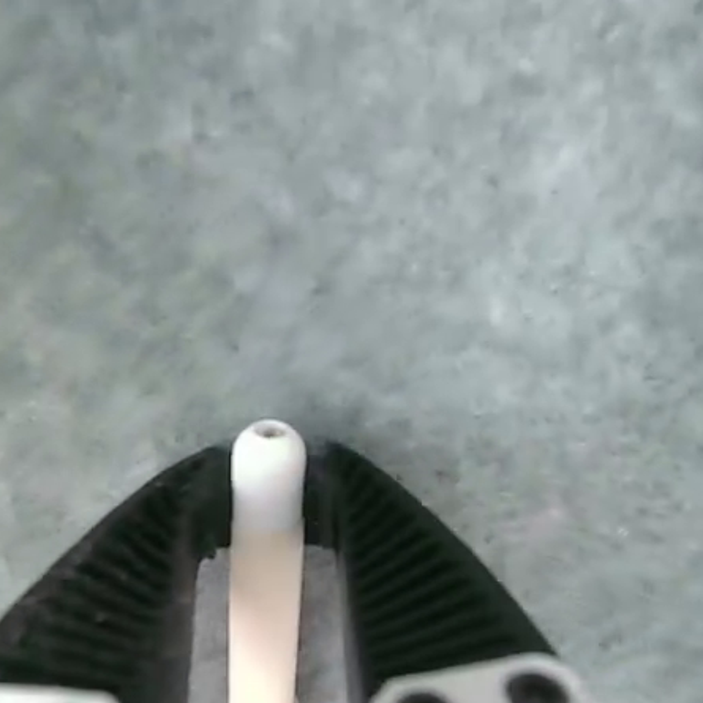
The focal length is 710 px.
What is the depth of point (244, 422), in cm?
11.2
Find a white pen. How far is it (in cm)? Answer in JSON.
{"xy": [266, 553], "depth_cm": 11.7}
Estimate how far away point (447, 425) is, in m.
0.113
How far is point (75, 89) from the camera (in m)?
0.092
